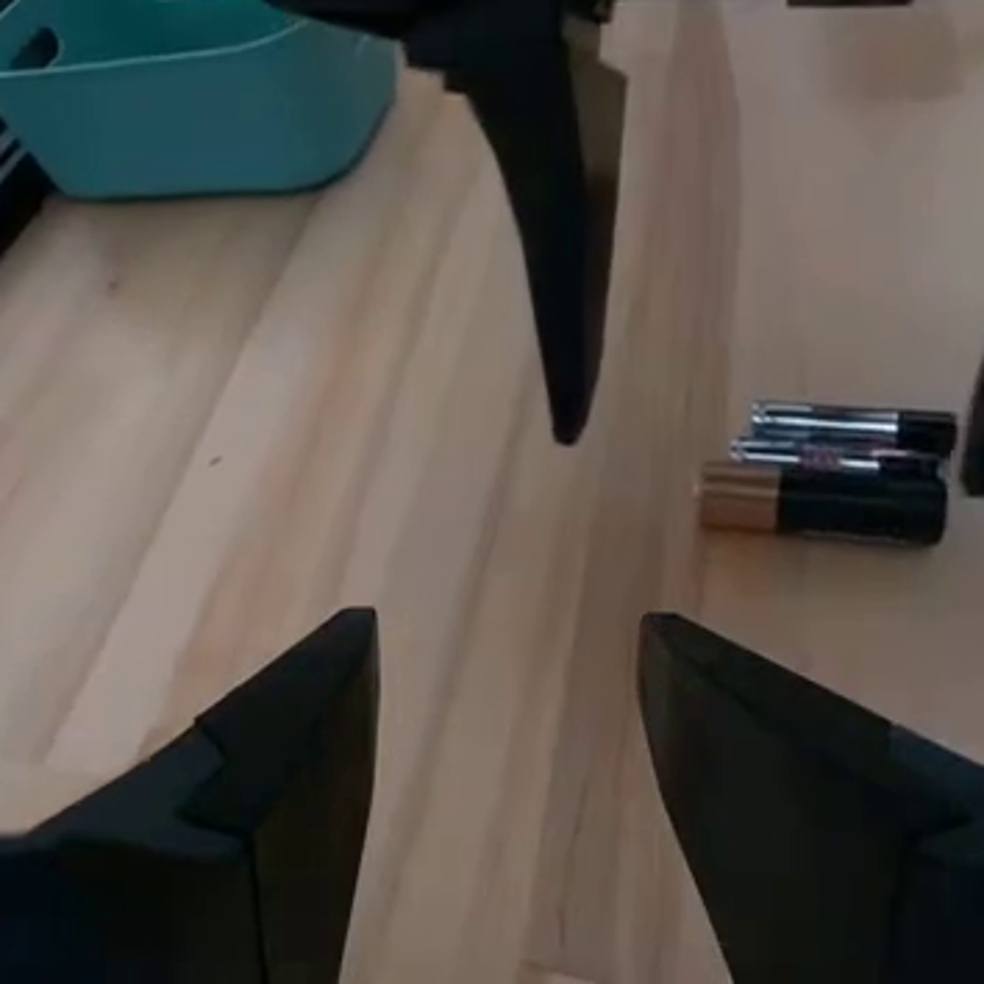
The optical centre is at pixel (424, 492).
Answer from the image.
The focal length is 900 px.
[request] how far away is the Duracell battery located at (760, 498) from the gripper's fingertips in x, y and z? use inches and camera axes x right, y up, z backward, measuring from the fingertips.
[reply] (2.5, 0.7, -3.4)
